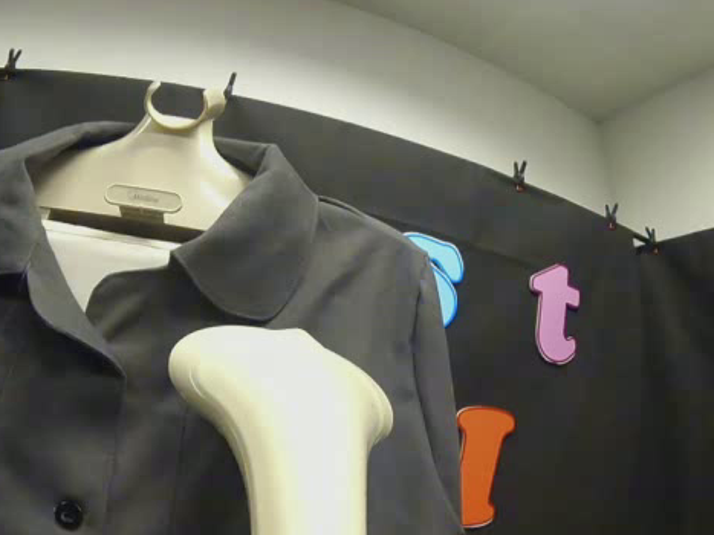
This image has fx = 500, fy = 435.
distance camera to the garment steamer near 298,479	12 cm
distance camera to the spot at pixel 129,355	24 cm
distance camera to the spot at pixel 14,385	21 cm
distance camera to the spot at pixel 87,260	26 cm
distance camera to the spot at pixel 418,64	223 cm
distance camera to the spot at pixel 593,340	131 cm
